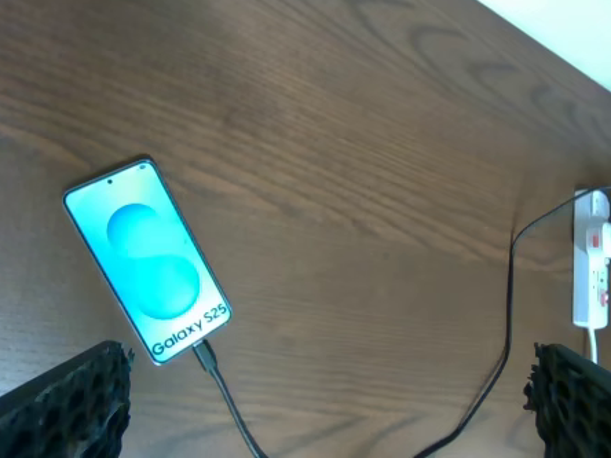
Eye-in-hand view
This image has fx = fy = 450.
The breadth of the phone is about 6.8 cm.
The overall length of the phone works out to 14.5 cm.
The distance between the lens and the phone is 33.0 cm.
